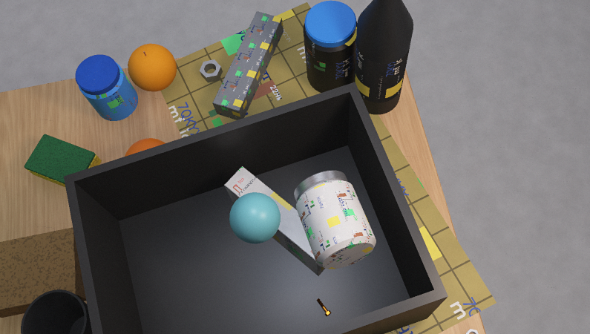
> In three-dimensional space, how far apart are the ball at x=254, y=217 and the nut at x=209, y=66 in inches? Digits only.
14.5
> Estimate the distance between the camera and point x=122, y=139. (Unit: inches) Digits only.
37.9
> Quick check: how far is the cup at x=57, y=322 from point x=582, y=254 in inches? Digits only.
59.5
> What distance is the nut at x=209, y=66 from the camera at in inches? Digits only.
39.2
> Which is nearer to the camera, would you say: the cup at x=57, y=322 or the jar at x=333, y=220?
jar
> what depth is point x=24, y=251 at
(Unit: inches) Digits only.
33.4
